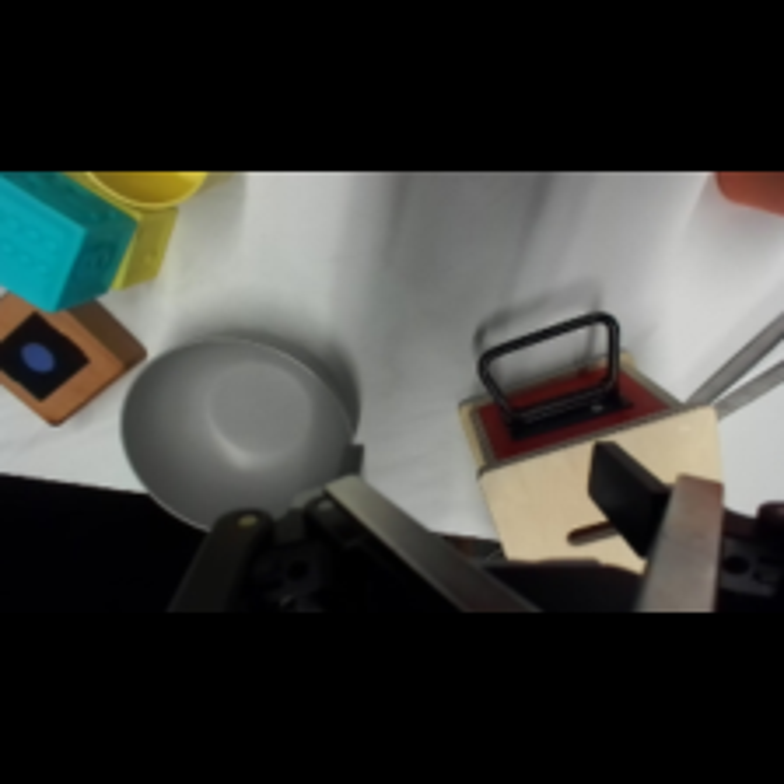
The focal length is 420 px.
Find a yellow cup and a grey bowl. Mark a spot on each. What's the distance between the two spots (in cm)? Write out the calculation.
Yellow cup: pixel (134, 190), depth ≈ 26.5 cm
Grey bowl: pixel (215, 428), depth ≈ 38.7 cm
Gap in the image plane ≈ 15.8 cm
Depth gap = 38.7 - 26.5 = 12.2 cm
Straight-line distance = sqrt(gap in the image plane^2 + depth gap^2) = sqrt(15.8^2 + 12.2^2) = 20.0 cm
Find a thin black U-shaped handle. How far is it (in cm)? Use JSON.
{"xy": [603, 397], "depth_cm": 31.8}
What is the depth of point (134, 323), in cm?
35.0
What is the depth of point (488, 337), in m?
0.36
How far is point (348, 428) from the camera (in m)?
0.35
